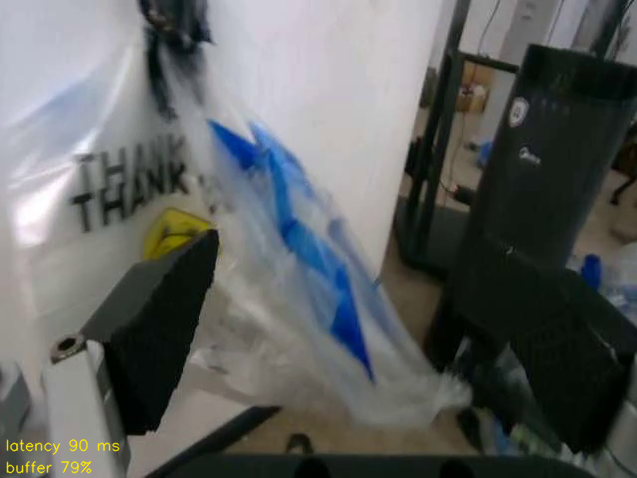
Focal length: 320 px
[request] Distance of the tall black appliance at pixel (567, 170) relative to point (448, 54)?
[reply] 25.0 inches
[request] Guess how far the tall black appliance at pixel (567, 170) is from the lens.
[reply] 24.7 inches
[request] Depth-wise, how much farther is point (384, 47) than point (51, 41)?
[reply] 10.6 inches
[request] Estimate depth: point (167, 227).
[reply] 15.3 inches
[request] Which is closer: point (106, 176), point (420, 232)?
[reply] point (106, 176)
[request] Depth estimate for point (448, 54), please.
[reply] 44.5 inches
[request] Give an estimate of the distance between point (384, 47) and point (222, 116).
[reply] 12.6 inches
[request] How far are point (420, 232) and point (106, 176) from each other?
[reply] 45.0 inches
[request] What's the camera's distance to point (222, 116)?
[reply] 14.3 inches
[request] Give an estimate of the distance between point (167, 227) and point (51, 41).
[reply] 6.6 inches
